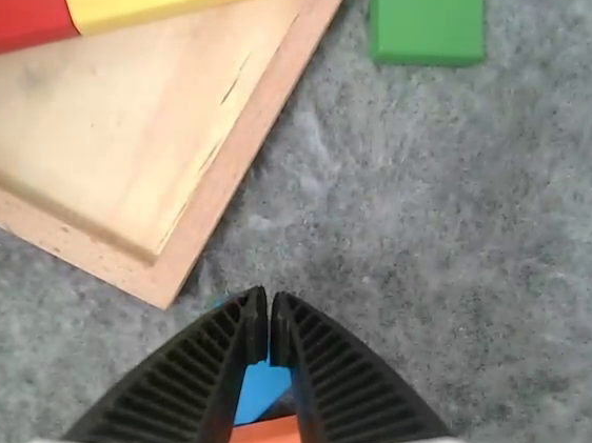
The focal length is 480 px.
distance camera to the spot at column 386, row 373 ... 9.8 cm
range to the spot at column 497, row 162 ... 16.5 cm
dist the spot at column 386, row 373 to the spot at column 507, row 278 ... 8.7 cm
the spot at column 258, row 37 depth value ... 14.9 cm
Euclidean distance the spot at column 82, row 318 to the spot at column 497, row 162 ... 14.4 cm
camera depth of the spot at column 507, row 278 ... 16.5 cm
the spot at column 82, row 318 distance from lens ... 14.5 cm
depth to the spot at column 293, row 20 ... 14.8 cm
